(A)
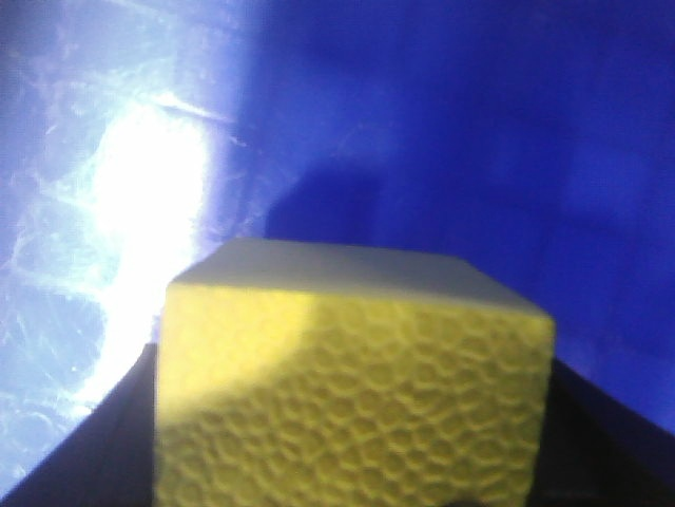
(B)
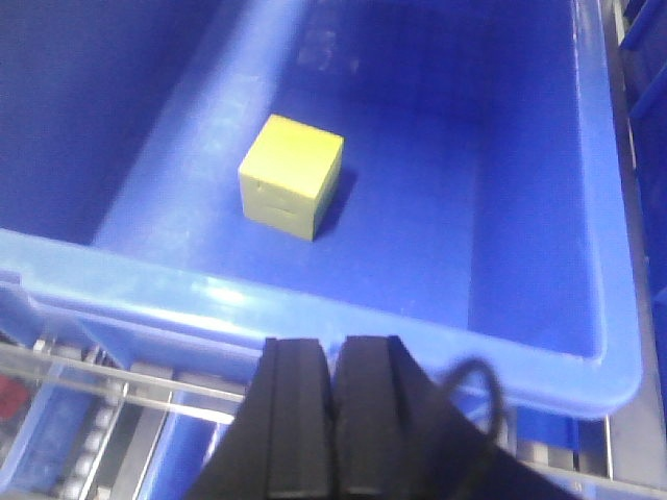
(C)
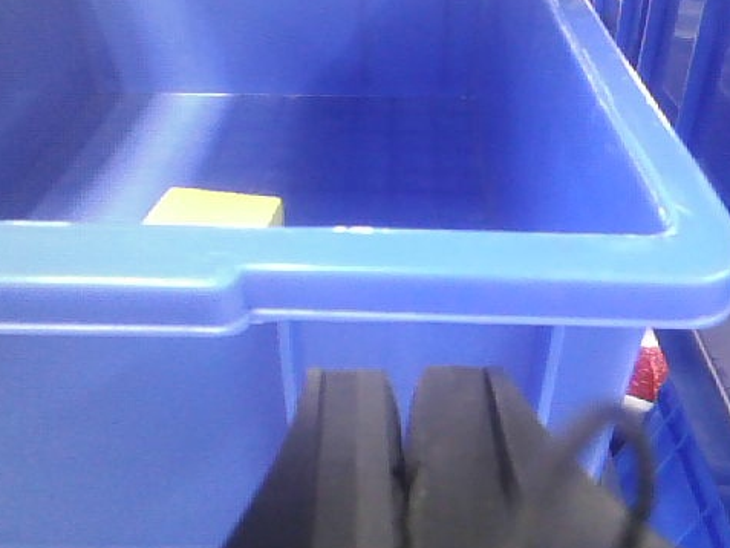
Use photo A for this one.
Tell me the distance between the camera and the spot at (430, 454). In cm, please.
7.6
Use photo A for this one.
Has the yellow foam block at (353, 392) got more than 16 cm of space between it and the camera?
No
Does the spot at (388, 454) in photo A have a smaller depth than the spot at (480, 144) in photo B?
Yes
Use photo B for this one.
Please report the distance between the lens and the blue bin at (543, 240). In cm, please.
27.5
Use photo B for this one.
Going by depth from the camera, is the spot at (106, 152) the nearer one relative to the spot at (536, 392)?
No
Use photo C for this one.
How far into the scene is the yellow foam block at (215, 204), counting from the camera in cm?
38.7
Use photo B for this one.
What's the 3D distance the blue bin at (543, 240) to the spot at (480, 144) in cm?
21.5
